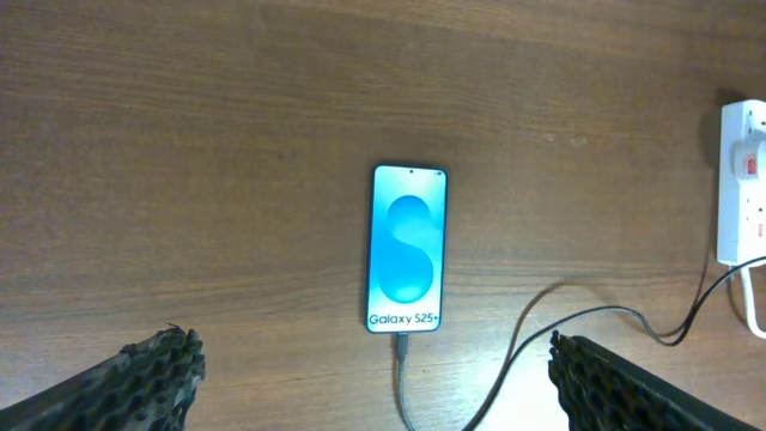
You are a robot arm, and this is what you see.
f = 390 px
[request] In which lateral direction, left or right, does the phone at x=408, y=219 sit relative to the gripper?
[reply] Right for the phone at x=408, y=219.
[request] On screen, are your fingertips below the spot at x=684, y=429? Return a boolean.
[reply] False.
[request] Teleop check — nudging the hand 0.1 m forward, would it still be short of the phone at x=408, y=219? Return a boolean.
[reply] True
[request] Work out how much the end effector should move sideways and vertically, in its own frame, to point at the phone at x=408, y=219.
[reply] Shift 0.024 m to the right and 0.094 m down.
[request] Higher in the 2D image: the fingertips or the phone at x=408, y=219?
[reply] In the 2D image, the phone at x=408, y=219 appears higher than the fingertips.
